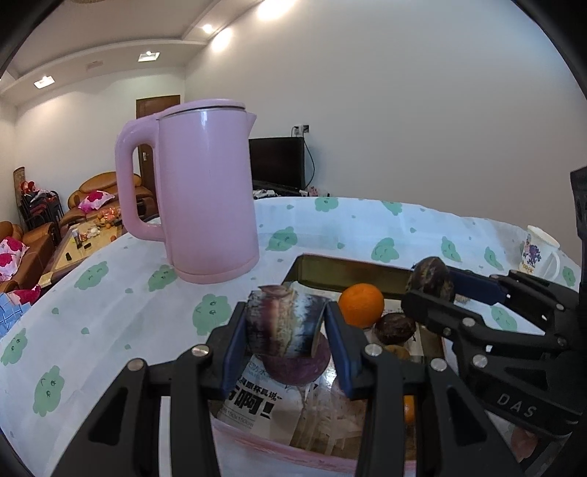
**Question:** Can you tell how far the surface at (401,148) is from the camera, in m?
**Answer:** 1.189 meters.

**Question:** camera to the surface at (203,334) distance pls
I need it in m.
**Answer:** 0.201 meters.

**Question:** Distance of the surface at (346,374) from the lens, in m?
**Answer:** 0.070 meters.

**Question:** What is the true 3D distance from the surface at (442,354) to the surface at (222,102), in m?
**Answer:** 0.320 meters.

**Question:** closest to cam between the surface at (381,190) and the surface at (105,263)?
**Answer:** The surface at (105,263).

